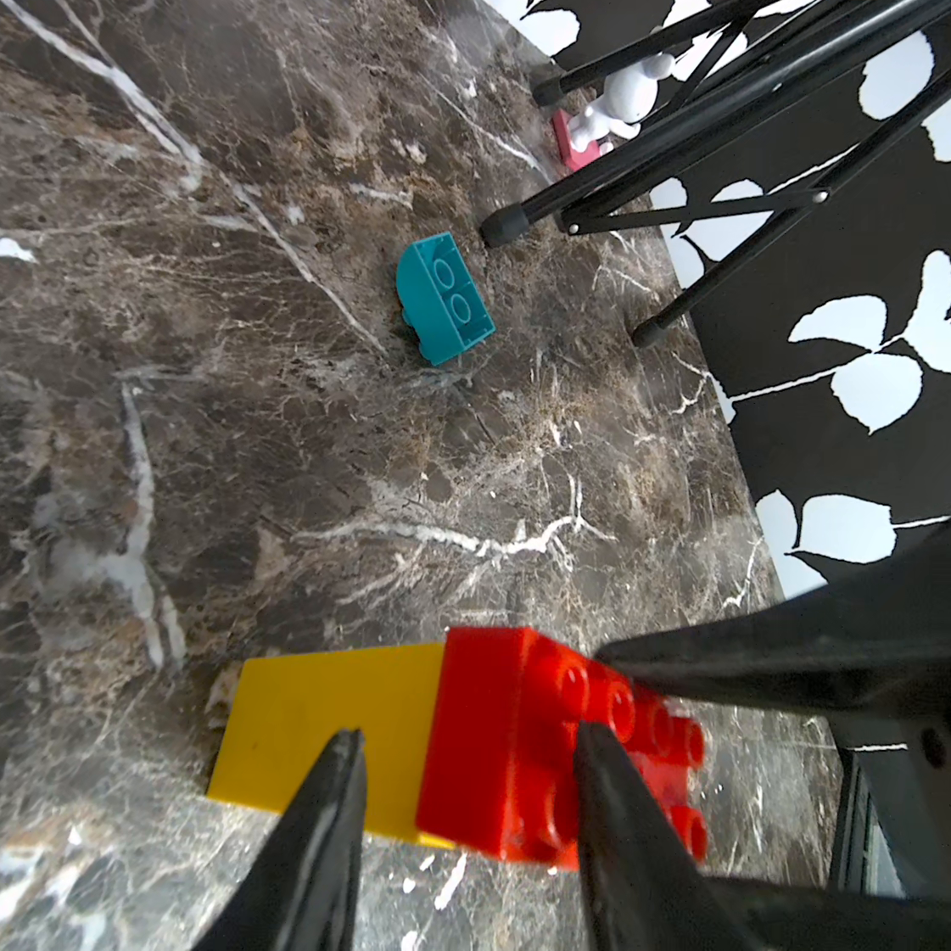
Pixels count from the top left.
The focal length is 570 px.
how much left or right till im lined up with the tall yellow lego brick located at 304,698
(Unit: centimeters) Roughly 3.5 centimeters to the left for the tall yellow lego brick located at 304,698.
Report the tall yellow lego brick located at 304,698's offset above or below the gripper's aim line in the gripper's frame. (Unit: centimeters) In the gripper's own frame, the vertical correction needed to align with the tall yellow lego brick located at 304,698 is 2.2 centimeters down.
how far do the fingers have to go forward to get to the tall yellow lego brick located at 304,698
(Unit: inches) I'd say 1.1 inches.
